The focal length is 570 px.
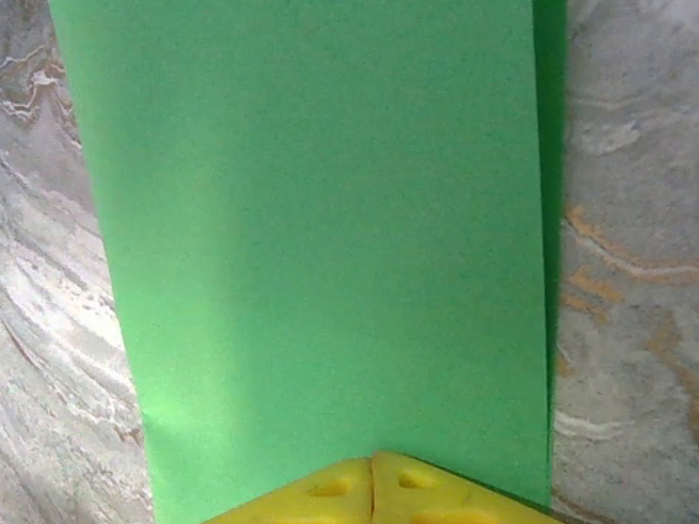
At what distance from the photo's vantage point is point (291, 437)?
0.345ft

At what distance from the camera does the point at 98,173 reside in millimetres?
129

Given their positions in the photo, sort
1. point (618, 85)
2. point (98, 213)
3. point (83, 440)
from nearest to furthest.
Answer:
point (618, 85) < point (98, 213) < point (83, 440)

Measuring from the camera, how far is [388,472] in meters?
0.082

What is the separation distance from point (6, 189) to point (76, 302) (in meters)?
0.043

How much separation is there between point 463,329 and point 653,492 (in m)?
0.030

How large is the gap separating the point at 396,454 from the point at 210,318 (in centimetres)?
4.6

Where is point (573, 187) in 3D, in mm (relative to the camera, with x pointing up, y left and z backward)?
(9, -27, -67)

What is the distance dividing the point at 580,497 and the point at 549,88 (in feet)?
0.172

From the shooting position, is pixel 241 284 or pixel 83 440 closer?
pixel 241 284

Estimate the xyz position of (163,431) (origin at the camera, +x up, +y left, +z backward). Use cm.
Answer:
(-4.0, 4.3, -13.4)

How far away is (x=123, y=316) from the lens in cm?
13.5

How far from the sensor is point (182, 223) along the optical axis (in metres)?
0.112

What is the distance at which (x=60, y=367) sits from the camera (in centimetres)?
16.5

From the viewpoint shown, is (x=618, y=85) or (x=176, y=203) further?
(x=176, y=203)

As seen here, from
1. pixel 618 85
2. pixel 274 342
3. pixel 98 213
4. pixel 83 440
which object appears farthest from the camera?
pixel 83 440

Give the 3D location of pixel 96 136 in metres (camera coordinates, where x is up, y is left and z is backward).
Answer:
(0.028, 0.055, -0.126)

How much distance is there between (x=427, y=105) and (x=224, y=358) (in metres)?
0.065

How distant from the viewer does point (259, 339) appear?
0.105 m

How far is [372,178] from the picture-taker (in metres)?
0.082

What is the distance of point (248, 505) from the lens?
2.91 inches

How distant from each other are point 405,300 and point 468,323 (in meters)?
0.010

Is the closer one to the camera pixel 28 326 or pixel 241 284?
pixel 241 284
